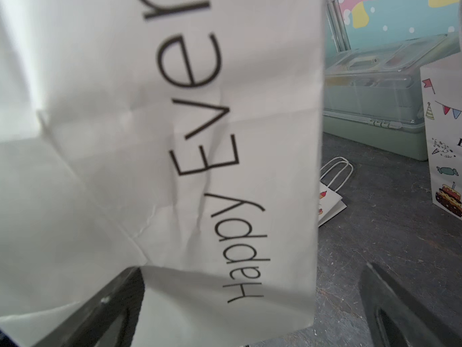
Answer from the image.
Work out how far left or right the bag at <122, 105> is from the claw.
Seen from the wrist camera, the bag at <122, 105> is offset from the fingertips by 3.7 cm to the left.

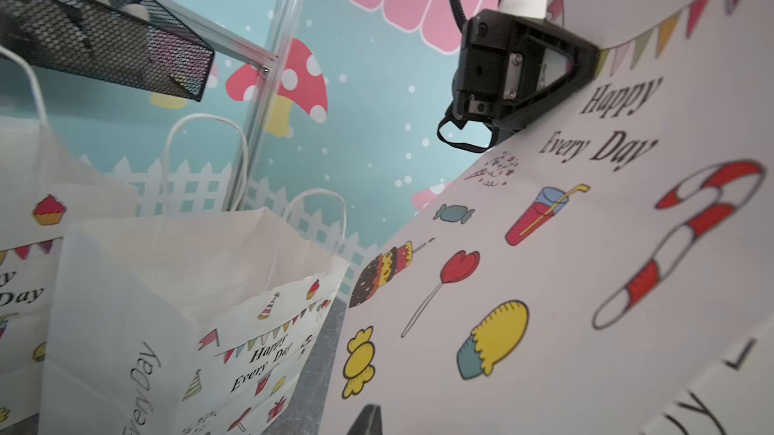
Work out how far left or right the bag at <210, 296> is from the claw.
Seen from the wrist camera, the bag at <210, 296> is offset from the fingertips by 29.1 cm to the left.

